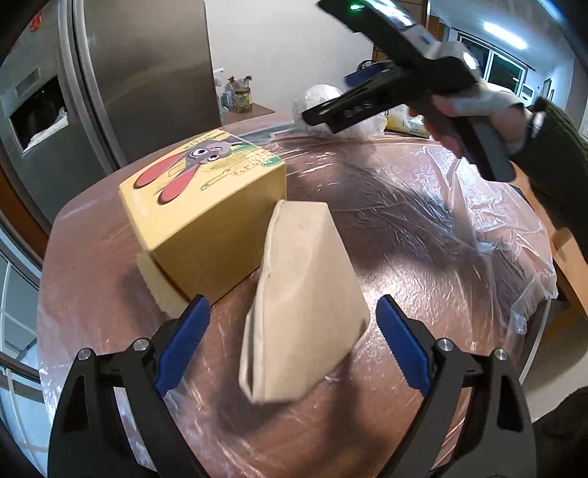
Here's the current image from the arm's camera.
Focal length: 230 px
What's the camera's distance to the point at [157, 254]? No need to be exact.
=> 0.09 m
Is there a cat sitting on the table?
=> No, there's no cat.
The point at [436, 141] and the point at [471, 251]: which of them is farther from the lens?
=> the point at [436, 141]
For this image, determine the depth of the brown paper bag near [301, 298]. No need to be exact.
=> 0.08 m
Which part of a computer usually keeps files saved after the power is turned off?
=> The storage drive
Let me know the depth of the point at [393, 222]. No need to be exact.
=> 0.19 m
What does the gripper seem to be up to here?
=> Picking up an item from the table
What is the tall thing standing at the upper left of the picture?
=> It looks like a stainless steel refrigerator with a dispenser in its door.
